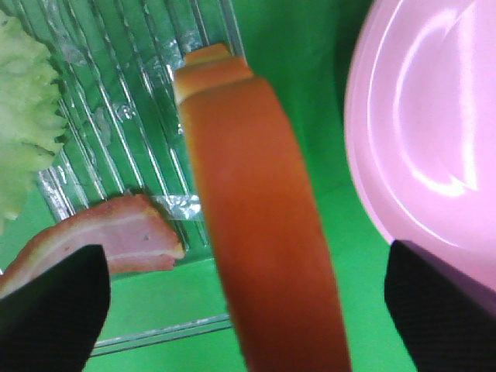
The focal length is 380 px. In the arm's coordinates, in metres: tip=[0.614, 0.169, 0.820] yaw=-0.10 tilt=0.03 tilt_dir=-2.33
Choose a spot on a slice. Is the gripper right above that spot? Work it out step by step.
Slice: at (138, 240)
Spot straight below the gripper: (247, 166)
Error right in the picture ≈ -0.057 m
Error up in the picture ≈ -0.041 m
Picture right, in the arm's axes = (cos(yaw), sin(yaw)) = (cos(-0.10), sin(-0.10)) = (0.995, -0.100)
Picture up, in the arm's axes = (-sin(yaw), cos(yaw)) = (0.100, 0.995)
Move = error right · picture right + error up · picture up = -0.057 · (0.995, -0.100) + (-0.041) · (0.100, 0.995) = (-0.061, -0.035) m
Target = tip + move = (0.614, 0.169) + (-0.061, -0.035) = (0.553, 0.134) m
Length of the move = √((-0.061)² + (-0.035)²) = 0.070 m
Lined up (within 0.02 m)? 0.070 ≥ 0.02, so no
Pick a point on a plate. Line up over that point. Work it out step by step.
Plate: at (421, 108)
Spot straight below the gripper: (247, 166)
Error right in the picture ≈ 0.082 m
Error up in the picture ≈ 0.034 m
Picture right, in the arm's axes = (cos(yaw), sin(yaw)) = (cos(-0.10), sin(-0.10)) = (0.995, -0.100)
Picture up, in the arm's axes = (-sin(yaw), cos(yaw)) = (0.100, 0.995)
Move = error right · picture right + error up · picture up = 0.082 · (0.995, -0.100) + 0.034 · (0.100, 0.995) = (0.085, 0.026) m
Target = tip + move = (0.614, 0.169) + (0.085, 0.026) = (0.699, 0.195) m
Length of the move = √(0.085² + 0.026²) = 0.089 m
Already lined up (within 0.02 m)? 0.089 ≥ 0.02, so no
